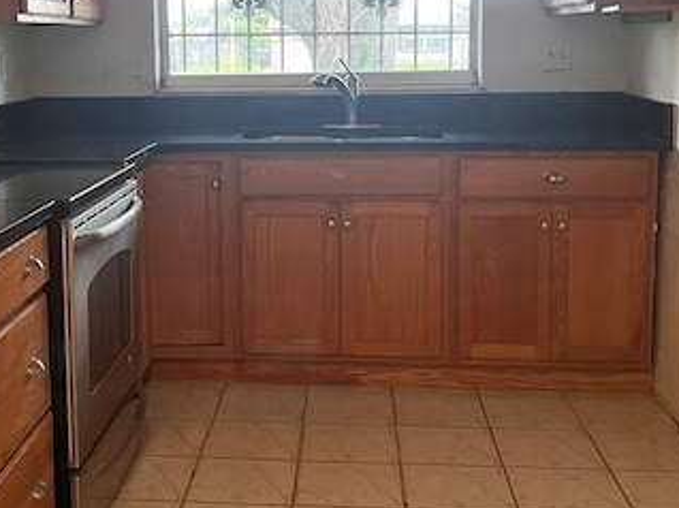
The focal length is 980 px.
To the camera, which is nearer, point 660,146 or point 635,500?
point 635,500

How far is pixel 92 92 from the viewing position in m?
3.72

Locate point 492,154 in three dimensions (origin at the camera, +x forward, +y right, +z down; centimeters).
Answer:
(326, 50, -33)

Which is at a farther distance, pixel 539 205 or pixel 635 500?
pixel 539 205

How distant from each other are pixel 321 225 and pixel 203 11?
107 centimetres

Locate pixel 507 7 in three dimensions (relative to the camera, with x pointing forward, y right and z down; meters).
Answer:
(3.69, 0.63, -0.93)

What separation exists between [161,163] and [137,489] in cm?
114

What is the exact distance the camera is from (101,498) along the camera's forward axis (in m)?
2.45

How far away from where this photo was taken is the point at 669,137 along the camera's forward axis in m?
3.23

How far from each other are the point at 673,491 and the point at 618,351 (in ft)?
2.40

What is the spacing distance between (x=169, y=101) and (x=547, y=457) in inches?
74.2

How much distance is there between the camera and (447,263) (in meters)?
3.35

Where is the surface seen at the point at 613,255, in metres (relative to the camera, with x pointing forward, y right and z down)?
(3.34, 0.90, 0.00)

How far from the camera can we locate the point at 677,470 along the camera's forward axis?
2880 millimetres

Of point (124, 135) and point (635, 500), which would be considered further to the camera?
point (124, 135)

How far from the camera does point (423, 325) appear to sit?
3404 millimetres

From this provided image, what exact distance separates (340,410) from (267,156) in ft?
2.85

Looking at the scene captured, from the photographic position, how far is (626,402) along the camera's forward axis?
3.37 meters

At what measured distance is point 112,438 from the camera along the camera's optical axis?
8.33ft

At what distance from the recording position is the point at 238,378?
3458mm

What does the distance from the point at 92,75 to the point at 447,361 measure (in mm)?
1716
